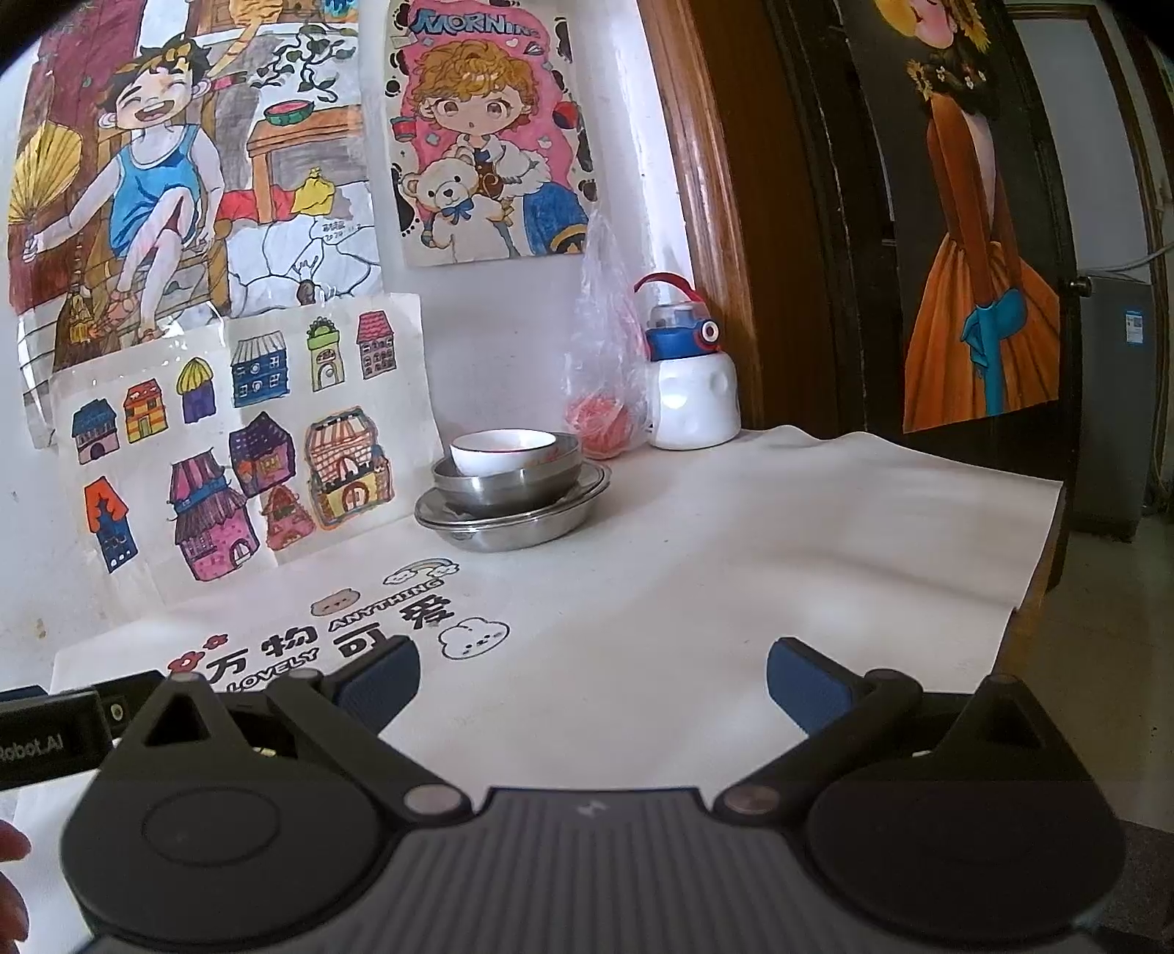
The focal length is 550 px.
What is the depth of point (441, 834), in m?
0.049
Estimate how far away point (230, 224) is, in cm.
35.6
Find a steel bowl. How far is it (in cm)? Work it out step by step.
Position in the image: (532, 488)
Endpoints: (440, 494), (581, 465)
Span in the image = √((581 − 440)² + (494 − 465)²) = 144 px
True span ≈ 11.3 cm
Depth = focal length × true span / span in the image = 550 × 11.3 / 144 = 43.2 cm
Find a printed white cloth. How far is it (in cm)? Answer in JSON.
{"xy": [601, 657], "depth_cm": 26.2}
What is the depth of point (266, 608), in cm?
36.1
